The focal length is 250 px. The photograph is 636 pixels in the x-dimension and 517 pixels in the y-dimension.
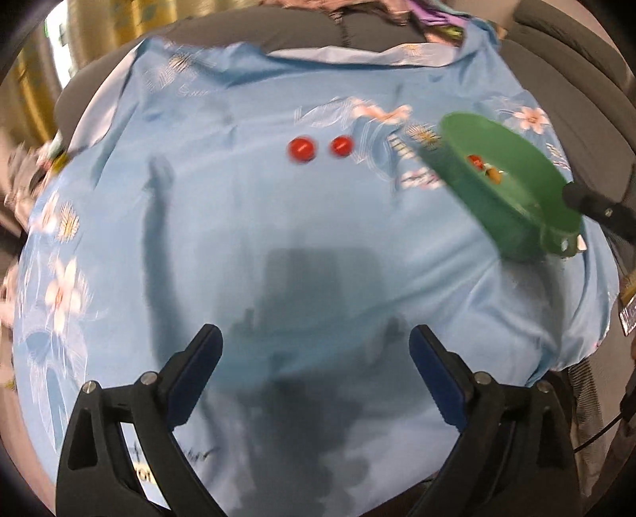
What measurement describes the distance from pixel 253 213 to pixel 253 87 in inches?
14.15

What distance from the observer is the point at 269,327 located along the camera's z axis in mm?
166

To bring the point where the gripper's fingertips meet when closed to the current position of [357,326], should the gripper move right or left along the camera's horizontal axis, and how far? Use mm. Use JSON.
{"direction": "right", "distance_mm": 27}

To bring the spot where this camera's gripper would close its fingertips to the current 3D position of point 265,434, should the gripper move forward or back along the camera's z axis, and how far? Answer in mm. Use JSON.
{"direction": "back", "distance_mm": 18}

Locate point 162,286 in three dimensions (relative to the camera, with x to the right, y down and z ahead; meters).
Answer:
(-0.125, 0.021, 0.165)

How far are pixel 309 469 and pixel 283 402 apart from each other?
0.161ft

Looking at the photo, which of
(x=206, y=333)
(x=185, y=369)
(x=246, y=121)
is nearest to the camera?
(x=185, y=369)

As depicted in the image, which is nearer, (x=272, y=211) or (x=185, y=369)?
(x=185, y=369)

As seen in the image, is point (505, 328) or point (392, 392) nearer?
point (392, 392)

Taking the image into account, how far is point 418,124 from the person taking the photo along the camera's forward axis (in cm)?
32.9

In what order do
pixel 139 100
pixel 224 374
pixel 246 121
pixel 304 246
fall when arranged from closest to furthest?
pixel 224 374 < pixel 304 246 < pixel 246 121 < pixel 139 100

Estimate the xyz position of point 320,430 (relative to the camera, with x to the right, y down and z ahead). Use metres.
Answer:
(0.001, 0.103, 0.121)

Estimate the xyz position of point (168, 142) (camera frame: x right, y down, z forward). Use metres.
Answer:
(-0.195, -0.153, 0.245)

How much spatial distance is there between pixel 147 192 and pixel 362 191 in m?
0.220

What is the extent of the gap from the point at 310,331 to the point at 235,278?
0.073 m

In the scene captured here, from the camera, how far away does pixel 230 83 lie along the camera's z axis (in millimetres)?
401

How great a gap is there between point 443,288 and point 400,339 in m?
0.052

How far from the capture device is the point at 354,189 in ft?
0.791

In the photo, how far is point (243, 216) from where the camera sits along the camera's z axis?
218 millimetres

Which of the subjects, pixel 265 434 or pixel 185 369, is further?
pixel 265 434

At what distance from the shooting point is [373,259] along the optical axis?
7.77 inches

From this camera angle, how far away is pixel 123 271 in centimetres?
17.4

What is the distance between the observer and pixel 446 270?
0.177m

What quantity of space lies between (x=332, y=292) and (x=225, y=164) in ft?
0.638

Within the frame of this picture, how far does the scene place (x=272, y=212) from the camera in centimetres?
22.2

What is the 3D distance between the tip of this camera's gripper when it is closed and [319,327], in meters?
0.037

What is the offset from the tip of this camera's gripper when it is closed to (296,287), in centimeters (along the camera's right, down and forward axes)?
(-1.7, -1.4, 5.3)
